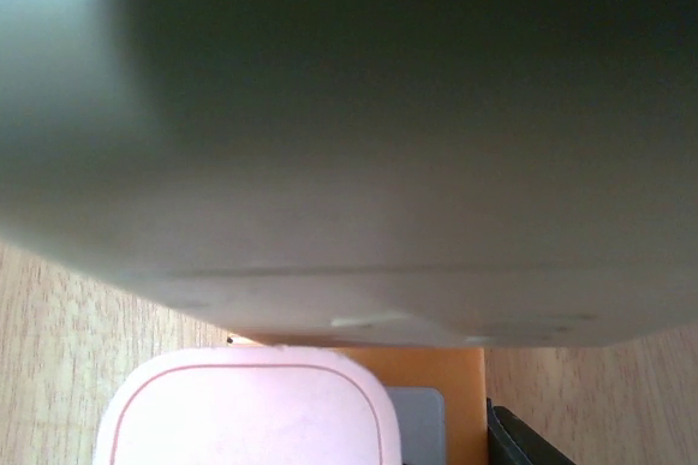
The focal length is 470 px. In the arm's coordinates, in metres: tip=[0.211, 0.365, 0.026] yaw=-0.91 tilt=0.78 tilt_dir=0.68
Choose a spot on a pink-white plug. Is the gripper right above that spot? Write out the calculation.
Pink-white plug: at (240, 449)
Spot straight below the gripper: (348, 434)
Gap right in the image ≈ -0.009 m
Gap up in the image ≈ 0.000 m
Image right, in the arm's axes = (cos(yaw), sin(yaw)) = (cos(-0.91), sin(-0.91)) = (0.614, -0.790)
Image up, in the arm's axes = (-sin(yaw), cos(yaw)) = (0.790, 0.614)
Move = gap right × image right + gap up × image up = -0.009 × (0.614, -0.790) + 0.000 × (0.790, 0.614) = (-0.006, 0.007) m
Target = tip + move = (0.211, 0.365) + (-0.006, 0.007) = (0.205, 0.372) m
Length of the move = √((-0.006)² + 0.007²) = 0.009 m
Lined up (within 0.02 m)? 0.009 < 0.02, so yes
